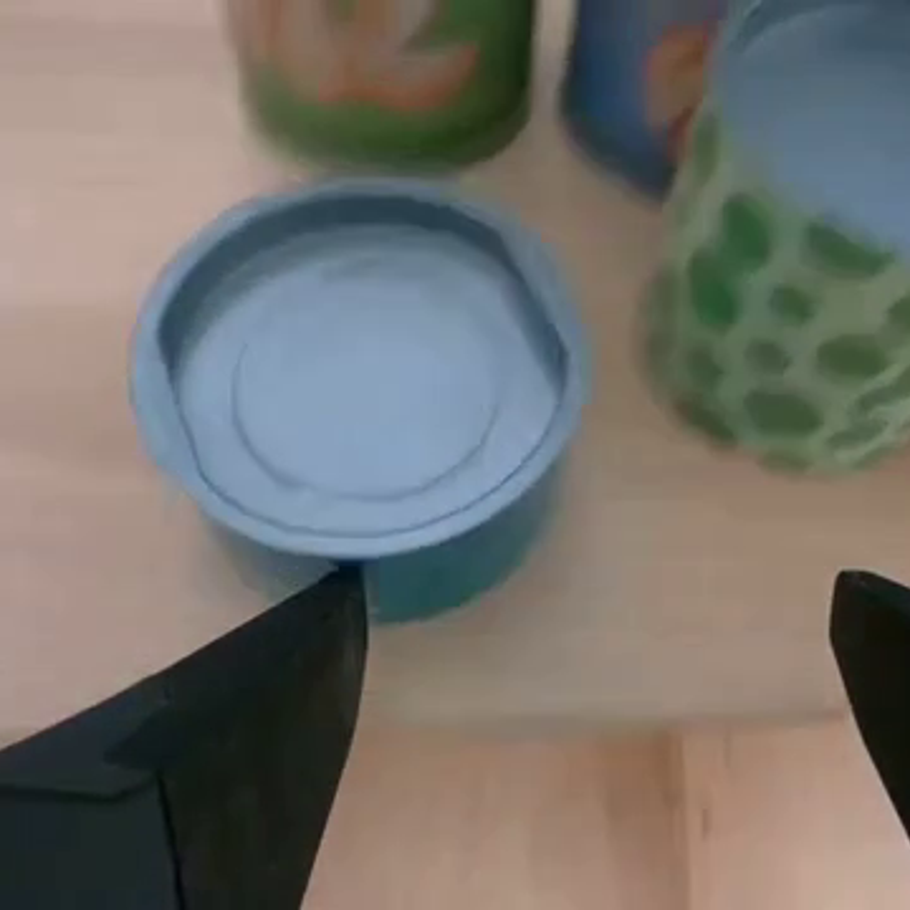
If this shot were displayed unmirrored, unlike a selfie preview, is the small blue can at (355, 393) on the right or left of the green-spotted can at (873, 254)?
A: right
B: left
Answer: B: left
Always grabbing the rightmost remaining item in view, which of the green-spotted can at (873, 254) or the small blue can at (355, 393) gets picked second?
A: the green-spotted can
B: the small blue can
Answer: B: the small blue can
